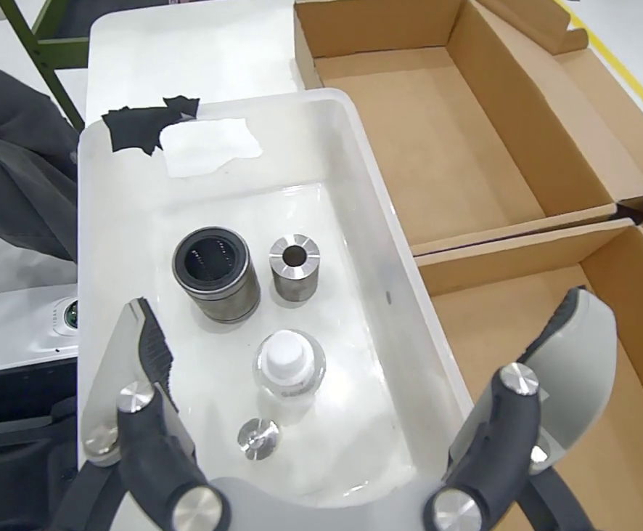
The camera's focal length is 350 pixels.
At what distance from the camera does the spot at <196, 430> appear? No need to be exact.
26 cm

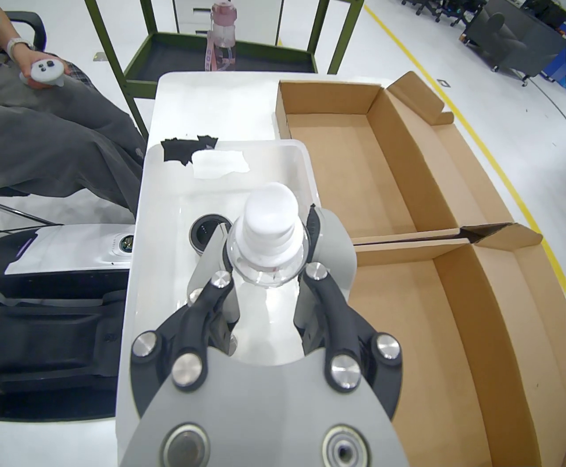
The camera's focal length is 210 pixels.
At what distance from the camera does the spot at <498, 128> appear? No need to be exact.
166 cm

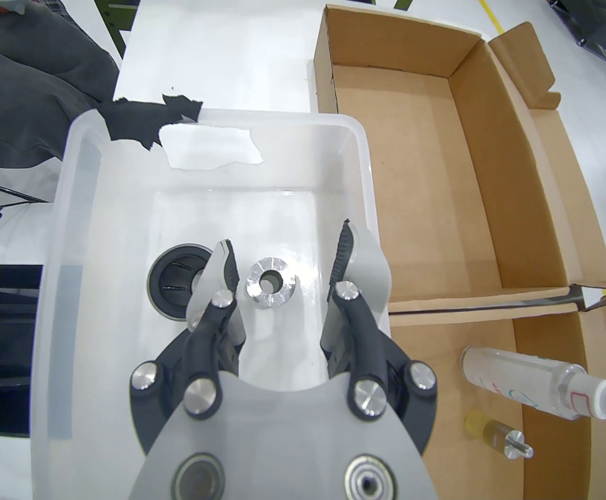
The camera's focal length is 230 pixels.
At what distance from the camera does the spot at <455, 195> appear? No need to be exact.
27 cm

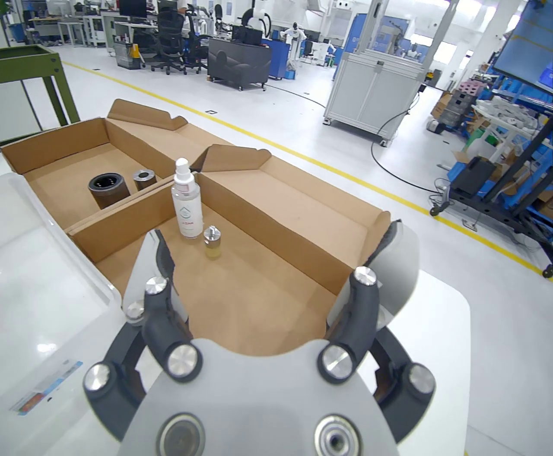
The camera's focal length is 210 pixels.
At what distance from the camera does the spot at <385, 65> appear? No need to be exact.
216 cm

